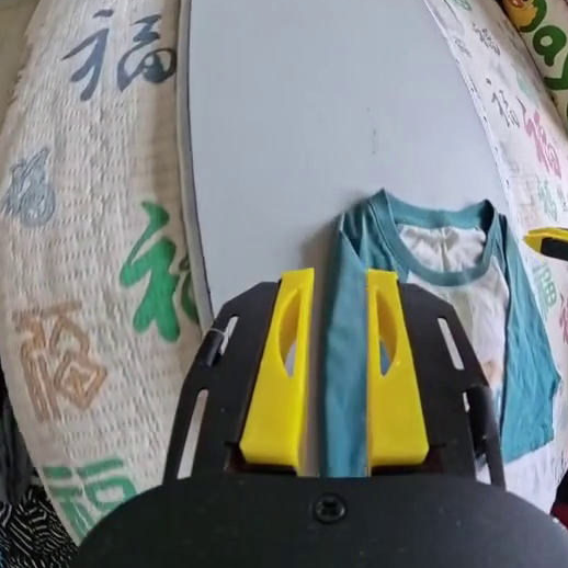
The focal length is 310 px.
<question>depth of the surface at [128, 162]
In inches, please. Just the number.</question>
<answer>8.0</answer>
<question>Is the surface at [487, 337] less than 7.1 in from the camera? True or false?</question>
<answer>False</answer>
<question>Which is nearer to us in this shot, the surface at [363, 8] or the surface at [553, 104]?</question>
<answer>surface at [363, 8]</answer>
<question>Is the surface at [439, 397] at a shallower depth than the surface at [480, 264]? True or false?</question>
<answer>True</answer>
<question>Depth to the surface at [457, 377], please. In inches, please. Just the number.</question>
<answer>2.8</answer>
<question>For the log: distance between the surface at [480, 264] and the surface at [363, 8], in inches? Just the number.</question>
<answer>14.6</answer>
